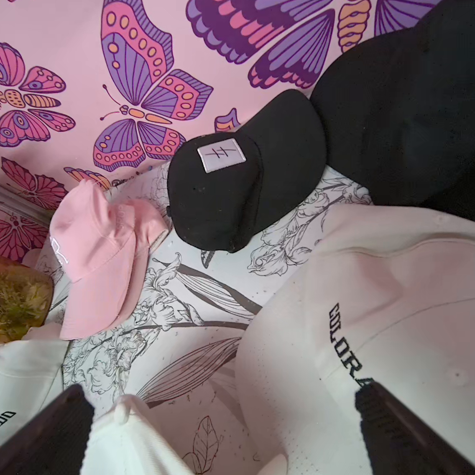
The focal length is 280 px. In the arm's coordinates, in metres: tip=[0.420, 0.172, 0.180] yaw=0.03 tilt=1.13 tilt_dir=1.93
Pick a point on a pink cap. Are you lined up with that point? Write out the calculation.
Pink cap: pixel (93, 242)
Going straight down, the gripper lands at: (344, 418)
Offset right in the picture ~ -0.268 m
Offset up in the picture ~ 0.193 m
Picture right, in the arm's axes = (cos(yaw), sin(yaw)) = (cos(0.03), sin(0.03)) = (1.000, 0.030)
Picture up, in the arm's axes = (-sin(yaw), cos(yaw)) = (-0.030, 1.000)
Move = offset right * picture right + offset up * picture up = -0.268 * (1.000, 0.030) + 0.193 * (-0.030, 1.000) = (-0.274, 0.185) m
Goal = tip + move = (0.420, 0.172) + (-0.274, 0.185) = (0.146, 0.357) m
Length of the move = sqrt((-0.274)**2 + 0.185**2) = 0.331 m
Lined up (within 0.02 m)? 0.331 >= 0.02, so no
